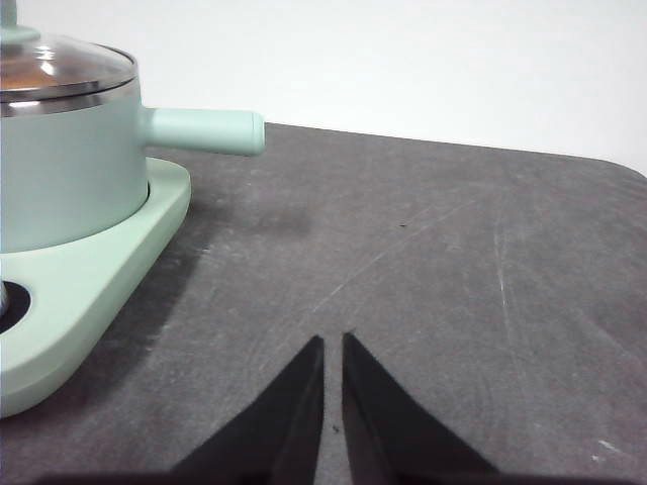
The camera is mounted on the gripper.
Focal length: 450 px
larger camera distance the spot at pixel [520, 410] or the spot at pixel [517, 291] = The spot at pixel [517, 291].
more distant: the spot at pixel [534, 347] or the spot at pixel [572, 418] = The spot at pixel [534, 347].
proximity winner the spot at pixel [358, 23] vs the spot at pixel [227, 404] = The spot at pixel [227, 404].
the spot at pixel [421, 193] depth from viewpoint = 53.7 centimetres.
